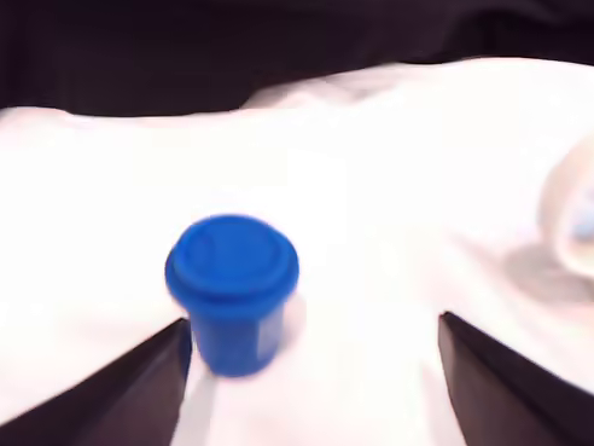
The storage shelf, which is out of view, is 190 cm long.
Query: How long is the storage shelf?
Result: 190 cm
Query: Check if point [530, 420] is closer to camera than point [157, 322].
Result: yes
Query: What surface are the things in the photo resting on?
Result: A white, cloth-like surface
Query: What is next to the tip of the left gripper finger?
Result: A blue cup-shaped object
Query: Tell me how far into the scene the point seen at [231, 294] sits, measured from the camera.
Result: 13.2 centimeters
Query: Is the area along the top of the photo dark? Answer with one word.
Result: Yes
Query: between point [145, 375] and point [243, 250] which is further from camera
Result: point [243, 250]
